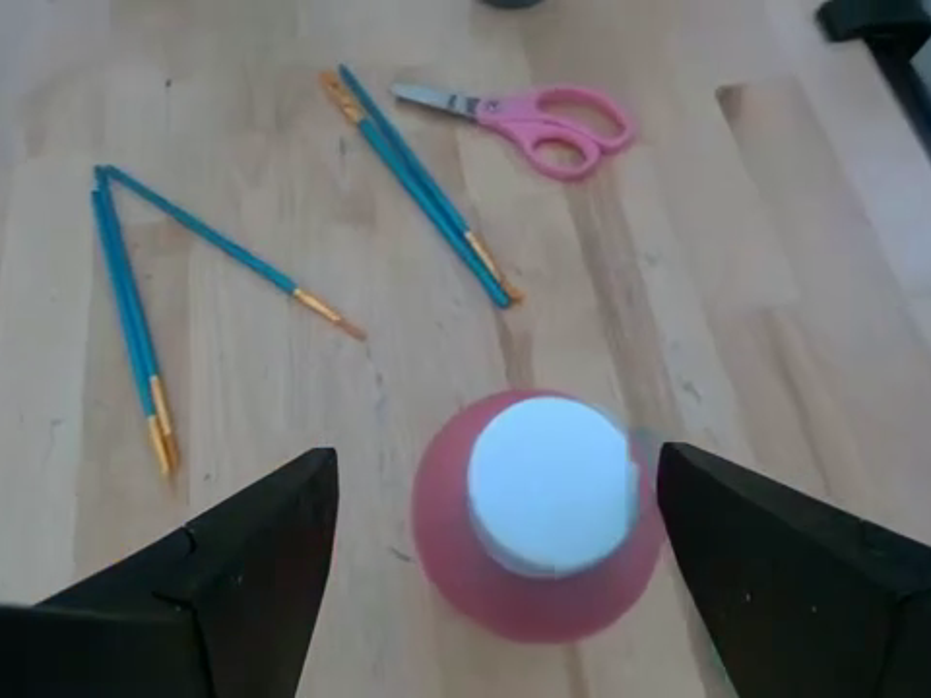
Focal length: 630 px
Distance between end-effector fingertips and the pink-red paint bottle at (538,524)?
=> 1.7 centimeters
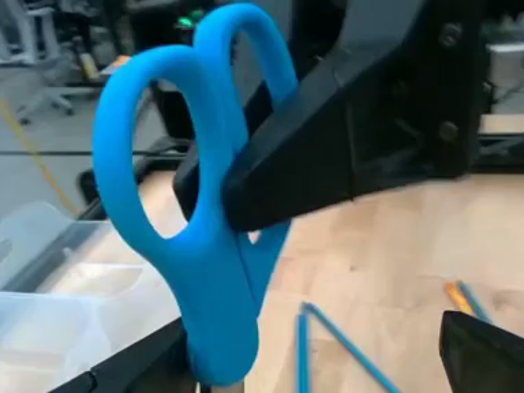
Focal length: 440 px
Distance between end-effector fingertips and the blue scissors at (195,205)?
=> 4.3 centimeters
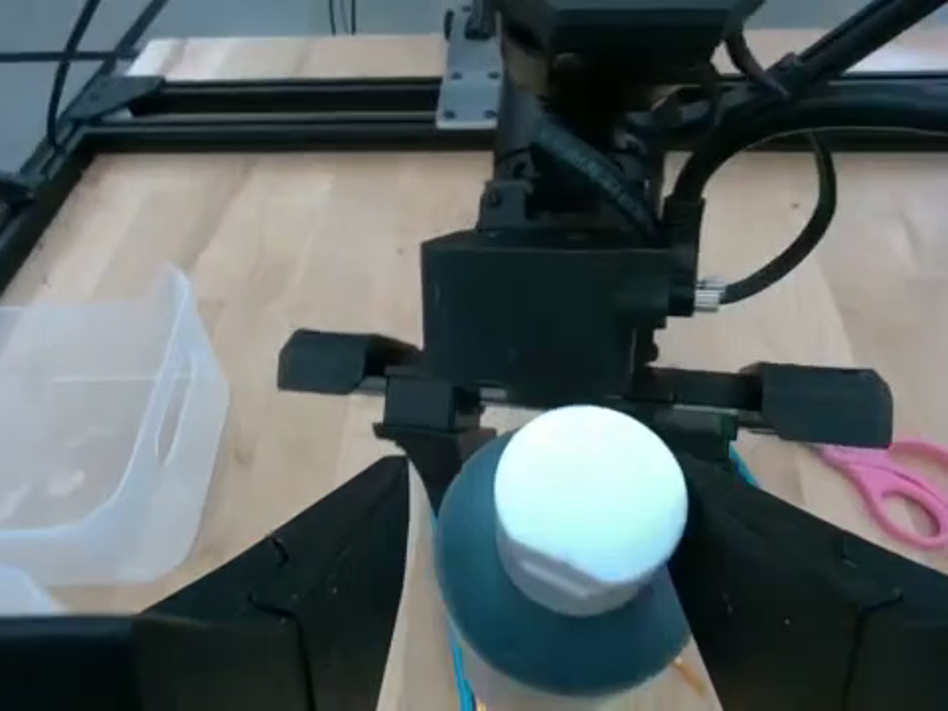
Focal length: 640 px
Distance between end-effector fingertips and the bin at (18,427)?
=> 36.6 centimeters
